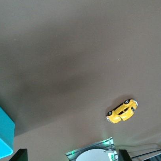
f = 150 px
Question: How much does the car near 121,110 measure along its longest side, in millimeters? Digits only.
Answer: 110

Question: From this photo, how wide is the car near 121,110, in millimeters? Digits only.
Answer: 53

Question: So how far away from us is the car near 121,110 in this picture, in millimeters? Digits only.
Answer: 502

